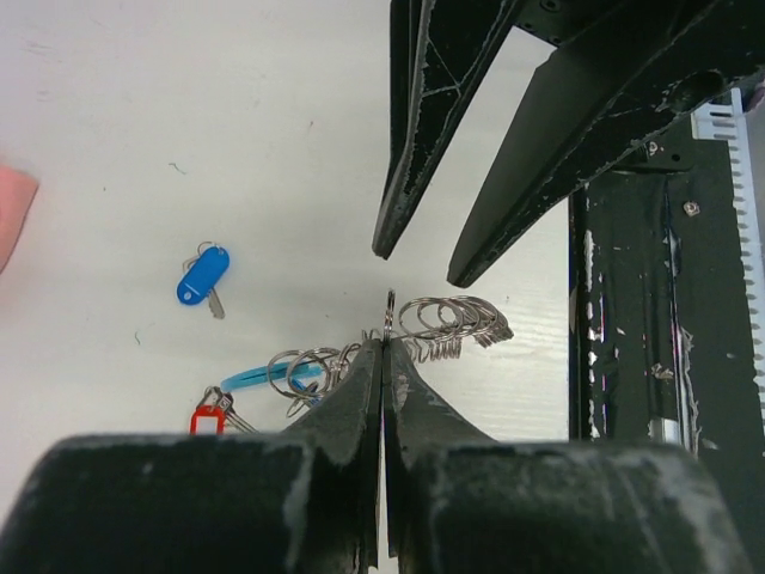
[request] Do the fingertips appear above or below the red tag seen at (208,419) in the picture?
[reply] above
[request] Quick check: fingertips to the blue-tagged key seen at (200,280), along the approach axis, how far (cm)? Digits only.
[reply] 13.8
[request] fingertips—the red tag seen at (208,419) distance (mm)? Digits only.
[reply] 213
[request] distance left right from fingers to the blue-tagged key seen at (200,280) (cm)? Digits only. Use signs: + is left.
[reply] 13.3
